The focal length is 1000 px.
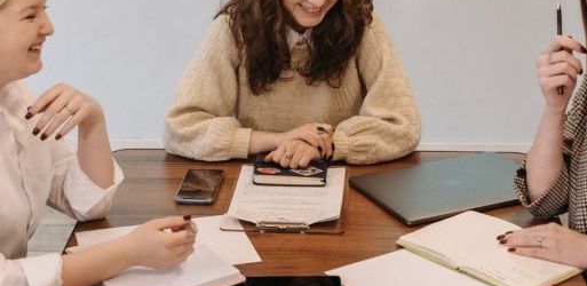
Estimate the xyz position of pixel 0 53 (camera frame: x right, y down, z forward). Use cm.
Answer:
(-50, -15, 170)

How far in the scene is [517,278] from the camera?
1522 mm

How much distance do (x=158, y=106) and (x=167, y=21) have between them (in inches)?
13.5

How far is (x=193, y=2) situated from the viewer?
3.70 m

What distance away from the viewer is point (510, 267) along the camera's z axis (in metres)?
1.56

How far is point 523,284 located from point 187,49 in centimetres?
244

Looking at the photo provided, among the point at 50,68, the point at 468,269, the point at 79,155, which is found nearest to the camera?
the point at 468,269

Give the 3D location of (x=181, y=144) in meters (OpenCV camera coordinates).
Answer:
(-0.24, 0.00, 2.12)

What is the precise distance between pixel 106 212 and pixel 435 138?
218 centimetres

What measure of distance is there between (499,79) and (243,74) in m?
1.71

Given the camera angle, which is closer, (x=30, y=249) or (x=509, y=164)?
(x=509, y=164)

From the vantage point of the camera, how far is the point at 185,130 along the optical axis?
6.93 feet

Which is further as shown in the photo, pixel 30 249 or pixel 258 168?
pixel 30 249

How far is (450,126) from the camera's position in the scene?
150 inches

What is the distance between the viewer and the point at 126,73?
12.5 ft

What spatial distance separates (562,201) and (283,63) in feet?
2.43

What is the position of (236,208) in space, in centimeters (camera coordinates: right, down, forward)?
(-10, 12, 180)

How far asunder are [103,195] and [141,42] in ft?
6.63

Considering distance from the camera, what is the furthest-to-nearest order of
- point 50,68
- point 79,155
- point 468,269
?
point 50,68, point 79,155, point 468,269

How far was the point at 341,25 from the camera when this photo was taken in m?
2.24

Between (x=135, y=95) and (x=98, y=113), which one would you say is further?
(x=135, y=95)

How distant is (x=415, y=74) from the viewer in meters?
3.75

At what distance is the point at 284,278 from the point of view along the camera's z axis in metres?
1.53
